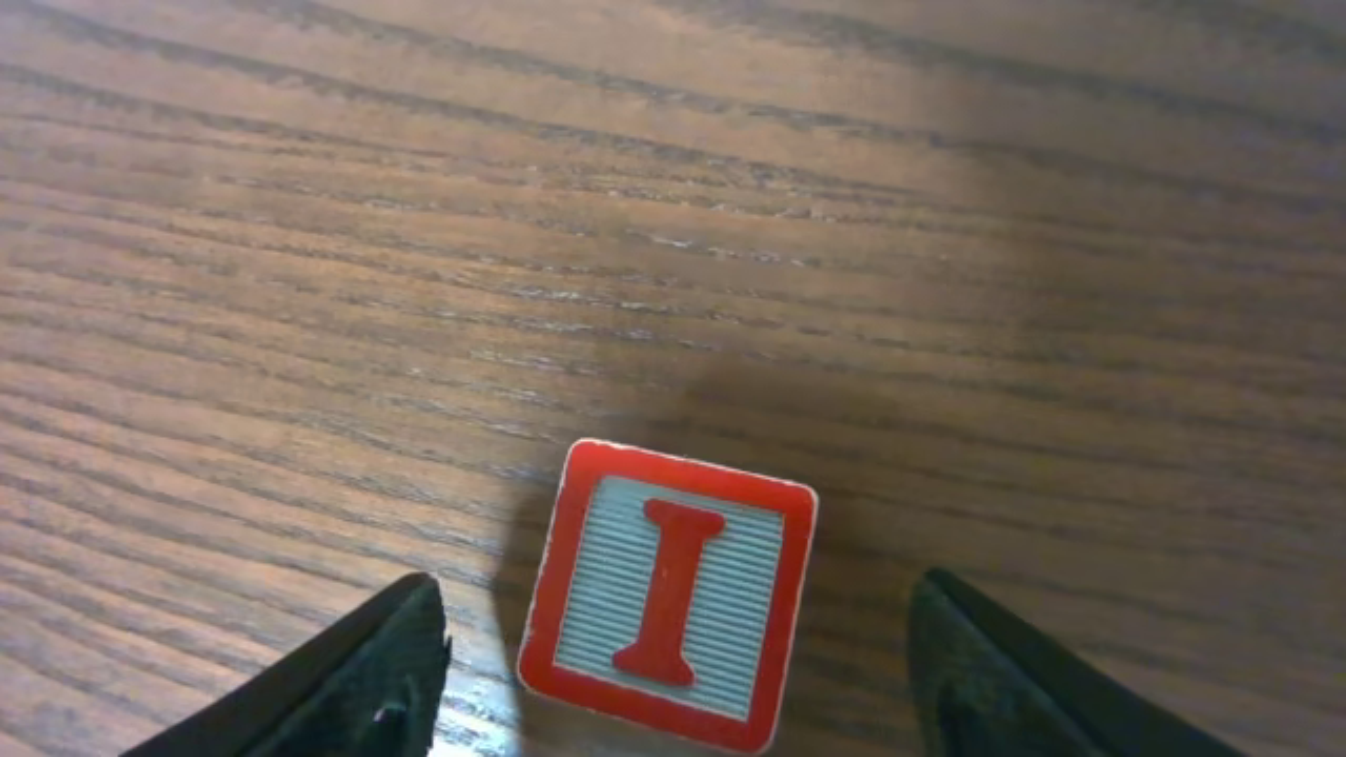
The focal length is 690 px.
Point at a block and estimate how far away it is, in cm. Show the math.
Pixel: (680, 537)
Endpoints: (542, 566), (794, 623)
Size in the image = sqrt((794 - 542)**2 + (623 - 566)**2) = 258 px
True size ~ 2.9 cm
Distance = focal length * true size / size in the image = 690 * 2.9 / 258 = 7.8 cm
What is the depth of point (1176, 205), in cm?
10.6
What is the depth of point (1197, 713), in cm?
9.3
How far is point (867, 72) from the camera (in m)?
0.12
